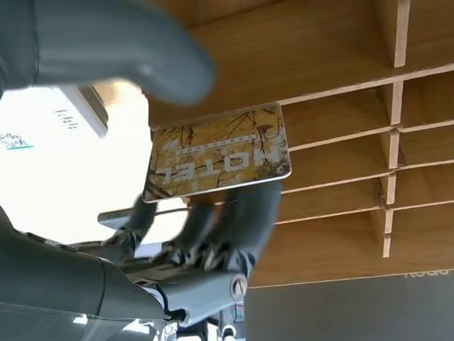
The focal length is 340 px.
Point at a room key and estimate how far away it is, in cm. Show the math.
Position in the image: (217, 163)
Endpoints: (148, 164), (286, 139)
Span in the image = √((286 - 148)² + (164 - 139)²) = 140 px
Real span ≈ 5.7 cm
Depth = focal length × real span / span in the image = 340 × 5.7 / 140 = 13.8 cm
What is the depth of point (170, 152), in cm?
14.4
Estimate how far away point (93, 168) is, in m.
0.365
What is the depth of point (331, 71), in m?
0.135
